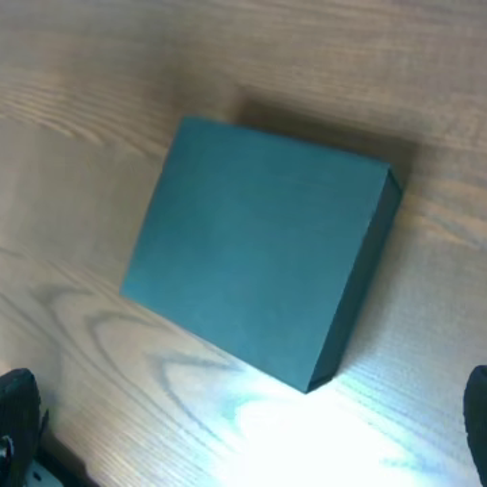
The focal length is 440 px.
Sighting down the gripper, is the box seen at <259, 245> within 3.9 cm of that line?
=> no
Along the gripper's pointing direction, how far is the fingertip plane from the box seen at <259, 245>? (Unit: cm)
=> 25.3 cm
